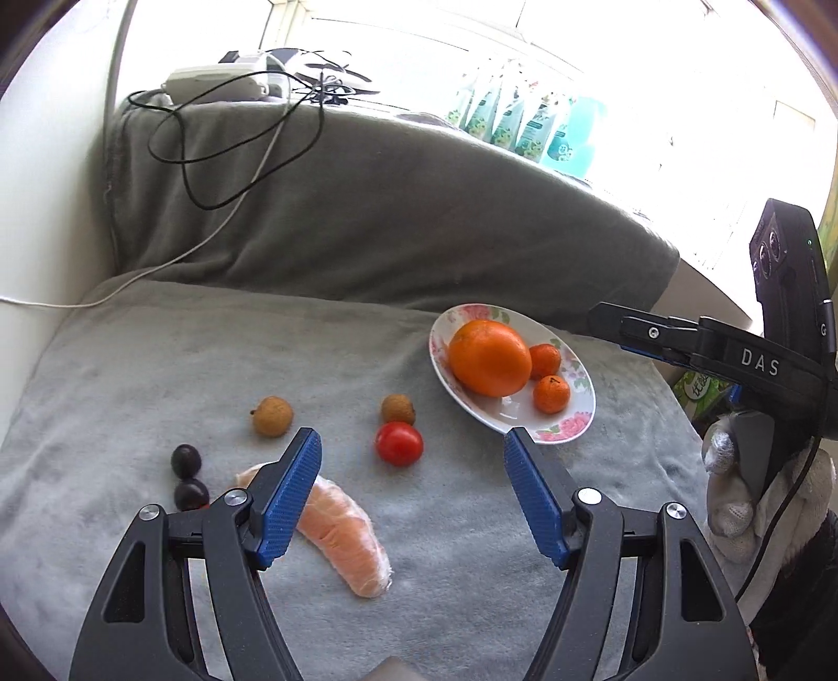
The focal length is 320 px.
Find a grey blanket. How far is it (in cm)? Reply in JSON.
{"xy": [141, 374], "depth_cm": 19.3}
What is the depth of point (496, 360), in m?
0.248
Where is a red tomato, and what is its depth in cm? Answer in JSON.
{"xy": [399, 445], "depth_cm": 20.6}
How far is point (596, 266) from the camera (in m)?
0.387
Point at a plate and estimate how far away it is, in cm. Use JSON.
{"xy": [510, 417], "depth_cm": 27.4}
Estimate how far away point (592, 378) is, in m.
0.363
